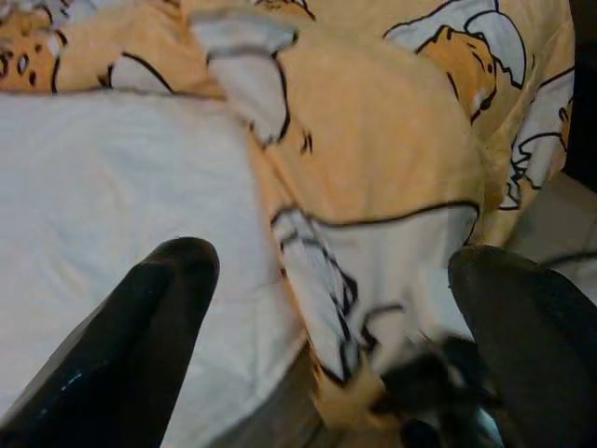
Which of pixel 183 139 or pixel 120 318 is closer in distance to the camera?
pixel 120 318

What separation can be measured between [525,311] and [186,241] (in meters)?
0.077

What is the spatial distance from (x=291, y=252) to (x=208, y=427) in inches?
5.37

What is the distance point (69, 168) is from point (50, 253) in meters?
0.102

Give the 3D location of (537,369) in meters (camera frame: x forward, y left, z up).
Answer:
(0.069, -0.043, -0.026)

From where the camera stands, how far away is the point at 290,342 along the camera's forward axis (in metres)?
0.291

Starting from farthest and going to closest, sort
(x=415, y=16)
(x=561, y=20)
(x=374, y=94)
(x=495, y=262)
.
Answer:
(x=561, y=20)
(x=415, y=16)
(x=374, y=94)
(x=495, y=262)

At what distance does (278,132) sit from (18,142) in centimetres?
28.1

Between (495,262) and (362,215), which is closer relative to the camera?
(495,262)

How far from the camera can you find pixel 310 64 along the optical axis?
1.221ft

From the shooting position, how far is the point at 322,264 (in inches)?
12.21

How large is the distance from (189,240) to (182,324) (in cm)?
2.4

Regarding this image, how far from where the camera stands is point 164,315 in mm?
71

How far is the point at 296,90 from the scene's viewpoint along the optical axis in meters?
0.368

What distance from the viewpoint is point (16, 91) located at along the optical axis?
464 millimetres

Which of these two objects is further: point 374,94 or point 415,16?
point 415,16

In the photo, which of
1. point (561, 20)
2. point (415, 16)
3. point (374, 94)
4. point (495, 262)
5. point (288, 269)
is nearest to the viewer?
point (495, 262)

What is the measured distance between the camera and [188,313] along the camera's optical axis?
0.277ft

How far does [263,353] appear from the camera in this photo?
278mm

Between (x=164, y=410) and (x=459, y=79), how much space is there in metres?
0.486

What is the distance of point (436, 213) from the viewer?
1.064ft

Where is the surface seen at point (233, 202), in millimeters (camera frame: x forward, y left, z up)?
(331, 59, 19)

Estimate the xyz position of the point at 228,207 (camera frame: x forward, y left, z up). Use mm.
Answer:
(328, 63, 14)
